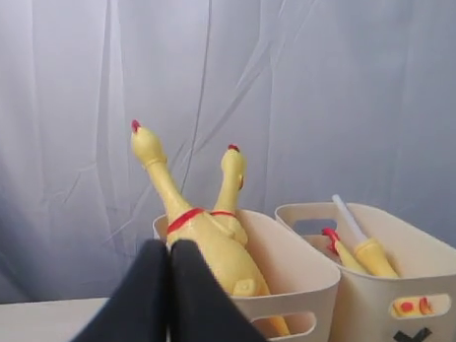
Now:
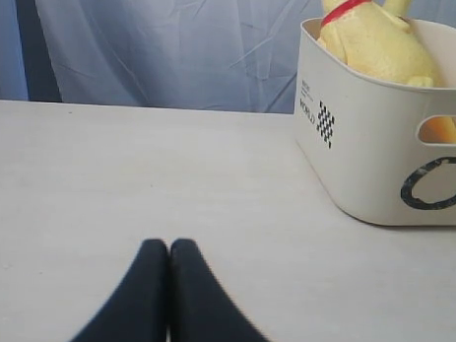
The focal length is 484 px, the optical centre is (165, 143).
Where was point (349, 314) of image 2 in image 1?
out of view
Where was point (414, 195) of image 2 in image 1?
out of view
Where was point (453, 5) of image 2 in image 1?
[275, 185]
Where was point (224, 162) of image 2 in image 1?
out of view
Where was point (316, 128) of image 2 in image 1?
hidden
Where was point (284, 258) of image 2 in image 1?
out of view
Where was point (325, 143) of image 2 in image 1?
hidden
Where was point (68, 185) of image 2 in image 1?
out of view
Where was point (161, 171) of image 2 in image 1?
out of view
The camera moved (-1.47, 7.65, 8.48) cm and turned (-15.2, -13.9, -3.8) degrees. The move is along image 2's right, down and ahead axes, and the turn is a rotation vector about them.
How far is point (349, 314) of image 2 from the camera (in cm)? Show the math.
In image 1: out of view, so can't triangulate
Estimated depth ~ 36.3 cm
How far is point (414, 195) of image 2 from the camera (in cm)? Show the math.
In image 1: out of view, so can't triangulate
Estimated depth ~ 43.6 cm
